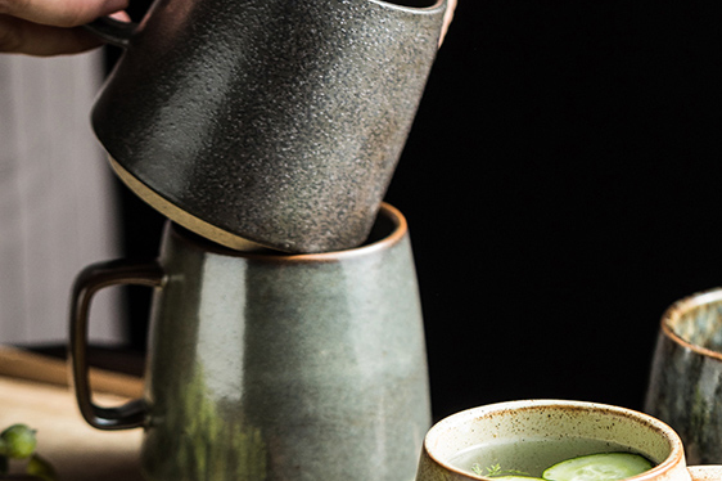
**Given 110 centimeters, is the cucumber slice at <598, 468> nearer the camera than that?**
Yes

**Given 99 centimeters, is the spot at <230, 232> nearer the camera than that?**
Yes

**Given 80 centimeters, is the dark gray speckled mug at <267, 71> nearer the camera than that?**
Yes

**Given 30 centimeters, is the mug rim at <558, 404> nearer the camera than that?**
No

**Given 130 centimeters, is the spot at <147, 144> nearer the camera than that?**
Yes

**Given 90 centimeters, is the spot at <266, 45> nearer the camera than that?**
Yes

